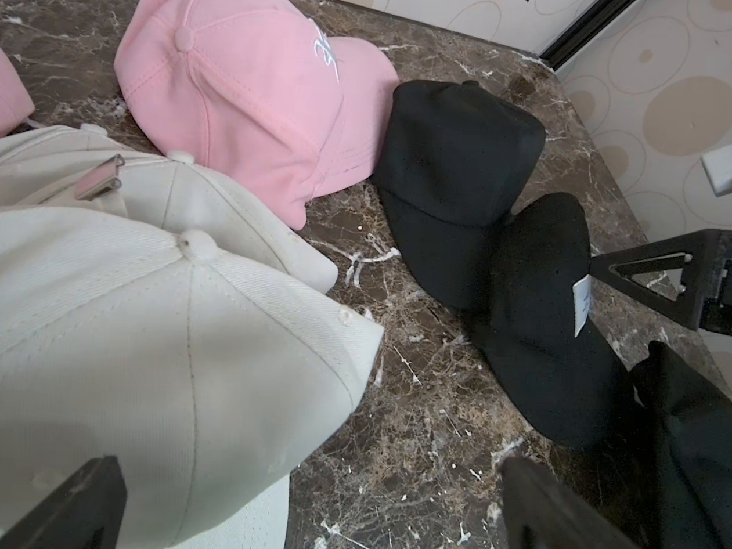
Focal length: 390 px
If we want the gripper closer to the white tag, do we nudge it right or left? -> right
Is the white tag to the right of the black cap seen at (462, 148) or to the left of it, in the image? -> right
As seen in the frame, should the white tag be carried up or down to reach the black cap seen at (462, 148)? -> up
